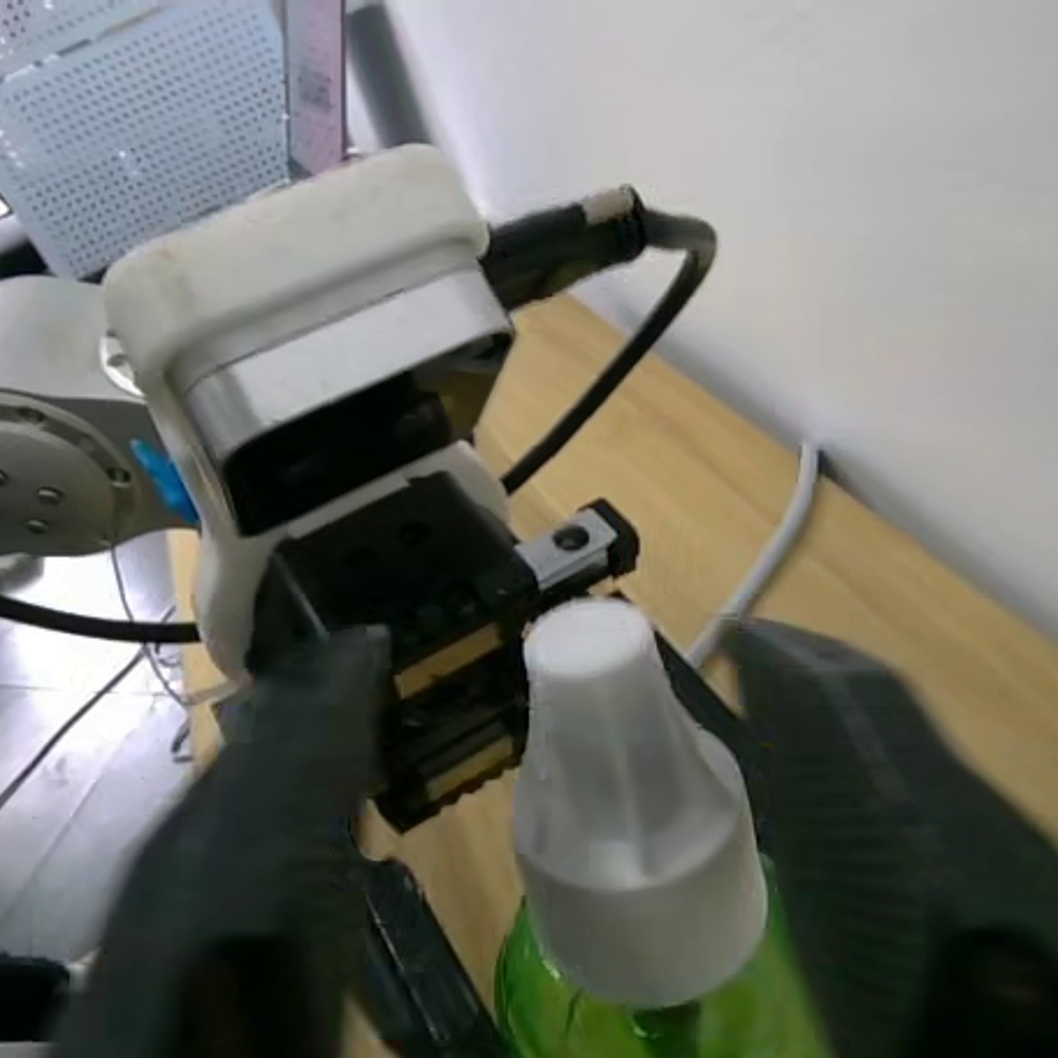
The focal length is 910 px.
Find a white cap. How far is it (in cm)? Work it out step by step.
Location: (634, 841)
Opposite edges: (586, 602), (668, 1002)
Size in the image = √((668 - 586)² + (1002 - 602)²) = 408 px
Actual size ≈ 4.5 cm
Depth = focal length × actual size / size in the image = 910 × 4.5 / 408 = 10.0 cm
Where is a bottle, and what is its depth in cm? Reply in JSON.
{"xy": [650, 996], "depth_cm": 9.9}
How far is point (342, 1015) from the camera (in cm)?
6.8
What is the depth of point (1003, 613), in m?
0.29
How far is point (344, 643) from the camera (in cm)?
8.7
